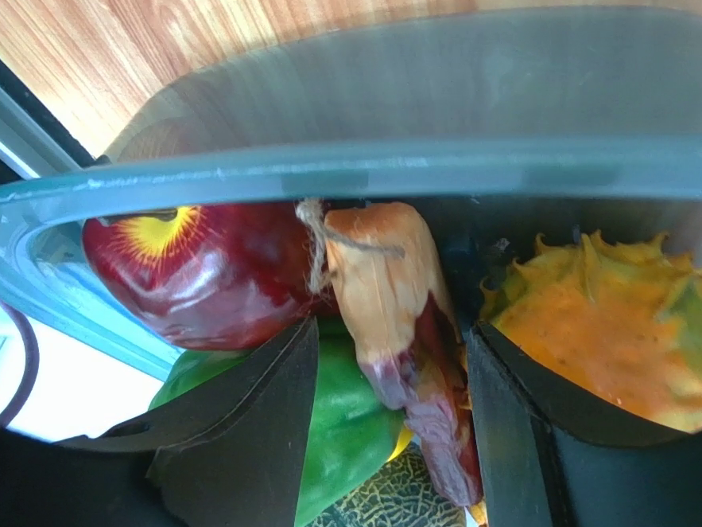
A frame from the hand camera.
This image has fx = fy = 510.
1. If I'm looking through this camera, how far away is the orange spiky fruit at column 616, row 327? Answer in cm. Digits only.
14.5
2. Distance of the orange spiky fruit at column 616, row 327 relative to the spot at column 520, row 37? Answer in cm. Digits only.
8.7
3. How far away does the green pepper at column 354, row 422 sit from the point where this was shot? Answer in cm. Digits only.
16.9
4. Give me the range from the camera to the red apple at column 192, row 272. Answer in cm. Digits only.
14.0
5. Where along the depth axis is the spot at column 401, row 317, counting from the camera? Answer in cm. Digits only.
13.2
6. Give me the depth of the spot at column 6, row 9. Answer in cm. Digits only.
16.8
